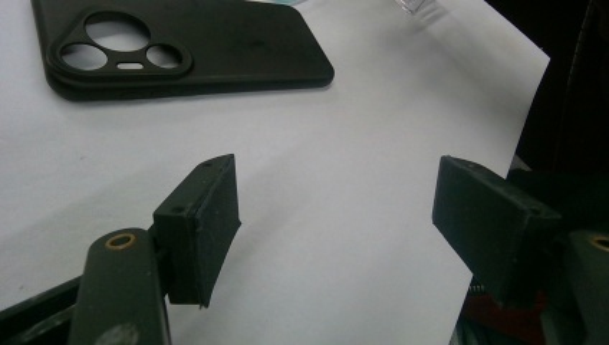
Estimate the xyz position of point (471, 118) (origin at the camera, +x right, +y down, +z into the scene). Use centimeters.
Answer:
(15.7, -5.1, 29.1)

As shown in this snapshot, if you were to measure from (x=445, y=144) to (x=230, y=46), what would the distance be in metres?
0.181

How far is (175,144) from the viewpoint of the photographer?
0.509 ft

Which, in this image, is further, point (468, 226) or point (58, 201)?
point (58, 201)

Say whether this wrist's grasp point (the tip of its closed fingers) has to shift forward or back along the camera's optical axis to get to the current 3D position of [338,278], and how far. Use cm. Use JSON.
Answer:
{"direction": "forward", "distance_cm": 4.4}

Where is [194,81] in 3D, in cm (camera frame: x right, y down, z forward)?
(-5.9, -4.9, 16.7)

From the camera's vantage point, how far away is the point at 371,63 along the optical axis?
0.873ft

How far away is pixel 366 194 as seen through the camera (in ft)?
0.626

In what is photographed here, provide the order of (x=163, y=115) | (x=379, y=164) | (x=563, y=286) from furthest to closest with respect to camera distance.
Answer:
(x=379, y=164)
(x=163, y=115)
(x=563, y=286)

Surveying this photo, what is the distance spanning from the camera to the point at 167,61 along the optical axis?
6.69 inches

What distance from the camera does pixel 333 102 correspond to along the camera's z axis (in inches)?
8.67

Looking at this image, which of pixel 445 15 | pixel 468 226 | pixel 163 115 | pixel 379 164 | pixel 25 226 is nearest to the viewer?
pixel 468 226

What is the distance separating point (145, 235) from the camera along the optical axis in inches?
2.67

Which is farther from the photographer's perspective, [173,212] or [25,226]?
[25,226]

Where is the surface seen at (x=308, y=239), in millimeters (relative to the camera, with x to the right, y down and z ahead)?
(2, 34, 160)

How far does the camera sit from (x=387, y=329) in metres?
0.153

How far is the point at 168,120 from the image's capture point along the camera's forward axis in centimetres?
16.1

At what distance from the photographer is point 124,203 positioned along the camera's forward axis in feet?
0.434

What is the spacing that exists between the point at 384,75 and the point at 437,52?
10.8cm

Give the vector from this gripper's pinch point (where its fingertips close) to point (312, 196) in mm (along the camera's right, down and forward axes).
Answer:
(-6, 11, 62)

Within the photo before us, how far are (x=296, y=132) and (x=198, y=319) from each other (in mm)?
114

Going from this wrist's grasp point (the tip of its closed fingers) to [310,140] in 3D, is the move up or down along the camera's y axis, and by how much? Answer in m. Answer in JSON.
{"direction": "up", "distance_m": 0.022}

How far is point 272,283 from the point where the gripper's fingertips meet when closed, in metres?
0.062

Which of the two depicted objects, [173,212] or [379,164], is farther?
[379,164]

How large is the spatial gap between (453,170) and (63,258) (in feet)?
0.458

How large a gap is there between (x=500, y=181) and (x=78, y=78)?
17.0cm

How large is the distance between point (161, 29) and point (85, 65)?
0.150 feet
